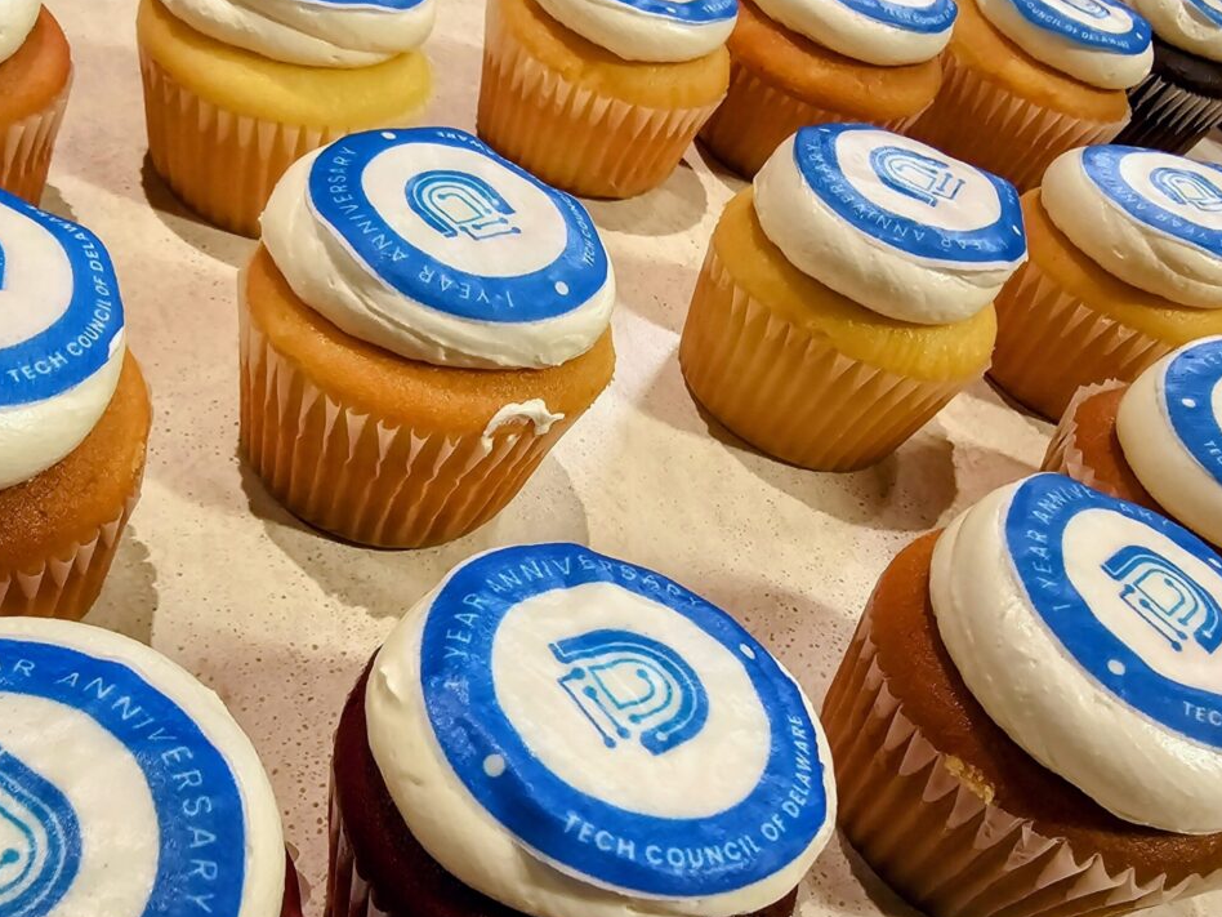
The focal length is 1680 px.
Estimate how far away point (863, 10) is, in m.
0.43
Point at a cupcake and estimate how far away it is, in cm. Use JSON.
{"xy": [417, 333], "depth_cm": 29.6}
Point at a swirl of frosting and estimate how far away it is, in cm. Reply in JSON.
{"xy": [440, 249], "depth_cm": 30.0}
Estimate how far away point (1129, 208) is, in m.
0.39
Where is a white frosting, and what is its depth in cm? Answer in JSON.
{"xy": [280, 9], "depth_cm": 35.0}
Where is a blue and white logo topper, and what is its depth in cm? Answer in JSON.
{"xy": [619, 722], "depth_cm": 24.2}
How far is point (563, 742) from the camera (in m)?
0.24
